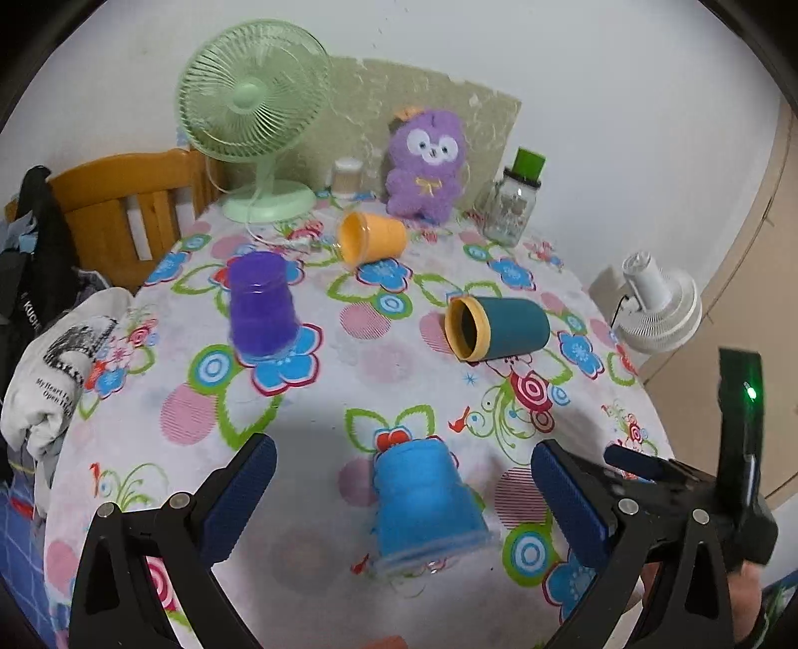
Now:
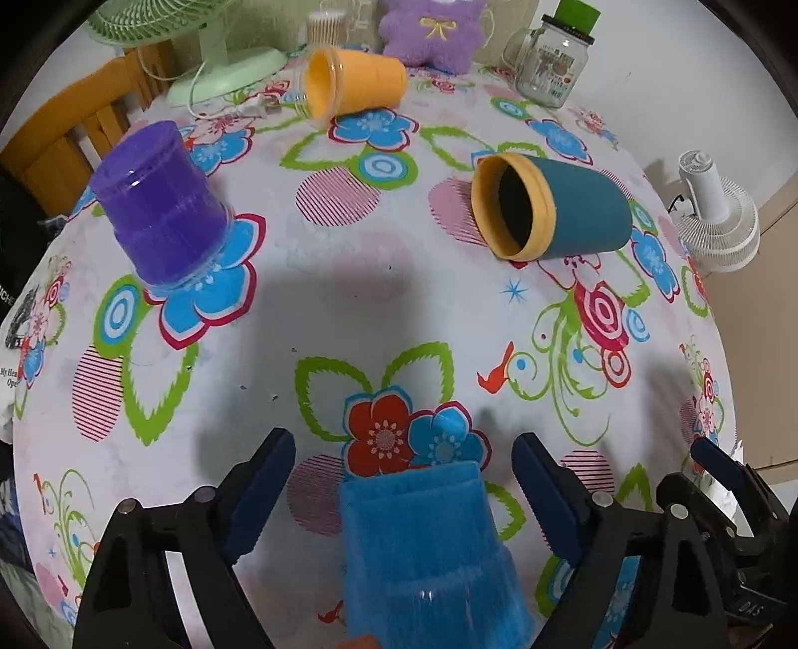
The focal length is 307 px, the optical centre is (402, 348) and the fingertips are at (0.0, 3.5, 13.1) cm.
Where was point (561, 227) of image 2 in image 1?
[494, 342]
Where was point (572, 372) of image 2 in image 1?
[509, 423]
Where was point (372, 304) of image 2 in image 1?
[388, 383]
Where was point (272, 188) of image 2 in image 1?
[323, 310]
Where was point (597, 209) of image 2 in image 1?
[520, 326]
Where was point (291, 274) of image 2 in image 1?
[341, 365]
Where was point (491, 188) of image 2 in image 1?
[456, 319]
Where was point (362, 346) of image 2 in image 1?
[383, 405]
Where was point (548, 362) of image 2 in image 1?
[492, 417]
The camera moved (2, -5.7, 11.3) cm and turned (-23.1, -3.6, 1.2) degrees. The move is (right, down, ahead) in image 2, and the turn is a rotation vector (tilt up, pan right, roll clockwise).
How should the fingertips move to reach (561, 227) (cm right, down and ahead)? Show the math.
Same point in image 1: (494, 342)
Lens distortion: too large to triangulate
Estimated depth ≈ 13.7 cm
Right of the camera ≈ 8.4 cm
Down from the camera ≈ -6.3 cm
Offset = (right, down, depth) - fingertips = (8.4, -6.3, 13.7) - (0.0, 3.5, 13.1) = (8.4, -9.8, 0.6) cm
Would the fingertips close on that exact spot? no
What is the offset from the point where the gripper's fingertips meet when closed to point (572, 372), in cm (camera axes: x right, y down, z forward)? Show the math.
Same point in image 1: (509, 423)
Lens distortion: large, but it has little effect on this depth
Corrected for the turn = (509, 423) rotated by (23.1, 3.6, -1.2) degrees = (530, 295)
Parallax in y = 295 - 372 = -77 px
Pixels from centre = 295 - 348 = -53 px
Depth = (focal length · move down - pixels from centre · move ahead) / parallax = (307 · (-5.7) - (-53) · 11.3) / (-77) = (-1749.9 - (-598.9)) / (-77) = -1151 / (-77) = 14.9 cm
Right of the camera ≈ 9.3 cm
Down from the camera ≈ 1.3 cm
Offset = (right, down, depth) - fingertips = (9.3, 1.3, 14.9) - (0.0, 3.5, 13.1) = (9.3, -2.2, 1.8) cm
Would the fingertips close on that exact spot? no
